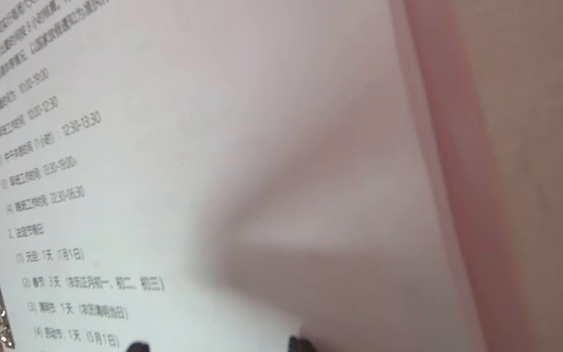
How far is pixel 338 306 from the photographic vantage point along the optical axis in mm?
95

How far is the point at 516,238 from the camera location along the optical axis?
0.075 metres

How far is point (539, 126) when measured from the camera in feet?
0.226

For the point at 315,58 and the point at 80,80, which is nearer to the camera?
the point at 315,58

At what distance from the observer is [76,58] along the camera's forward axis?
0.374ft

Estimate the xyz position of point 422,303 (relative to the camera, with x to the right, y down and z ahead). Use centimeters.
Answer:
(2.5, 2.1, 8.5)

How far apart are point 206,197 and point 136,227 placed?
30 millimetres

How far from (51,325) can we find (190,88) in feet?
0.398

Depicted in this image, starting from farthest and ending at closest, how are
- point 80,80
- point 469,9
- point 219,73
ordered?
point 80,80 → point 219,73 → point 469,9

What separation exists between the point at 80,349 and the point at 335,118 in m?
0.131

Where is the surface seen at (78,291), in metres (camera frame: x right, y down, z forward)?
(-0.072, 0.038, 0.144)

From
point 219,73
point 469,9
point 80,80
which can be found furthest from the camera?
point 80,80

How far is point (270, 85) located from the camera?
0.087m

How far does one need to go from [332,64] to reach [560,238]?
4.3 centimetres

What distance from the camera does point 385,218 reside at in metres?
0.085

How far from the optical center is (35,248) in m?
0.154

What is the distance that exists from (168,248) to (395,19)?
0.261 ft

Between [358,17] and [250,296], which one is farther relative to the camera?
[250,296]

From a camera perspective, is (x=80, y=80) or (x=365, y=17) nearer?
(x=365, y=17)

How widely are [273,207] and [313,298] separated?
0.79 inches

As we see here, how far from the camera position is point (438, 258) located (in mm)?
82

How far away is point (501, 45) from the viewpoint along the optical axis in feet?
0.223

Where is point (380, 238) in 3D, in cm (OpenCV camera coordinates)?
(1.8, 1.1, 8.6)
